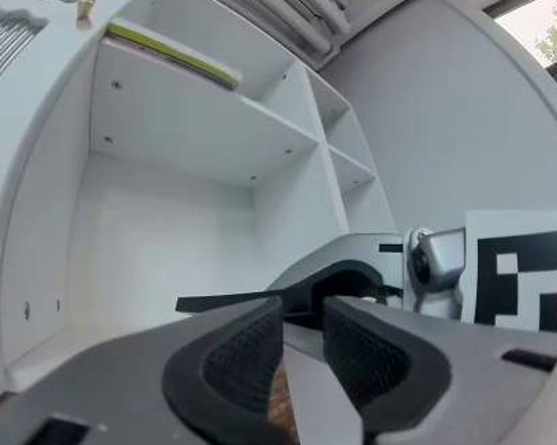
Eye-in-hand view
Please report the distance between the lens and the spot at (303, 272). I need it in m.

It's about 0.151 m away.

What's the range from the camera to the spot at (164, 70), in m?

About 0.204 m from the camera.

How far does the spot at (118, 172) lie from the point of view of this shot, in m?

Depth: 0.343 m.

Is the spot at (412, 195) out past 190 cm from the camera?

no

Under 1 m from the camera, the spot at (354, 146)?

yes

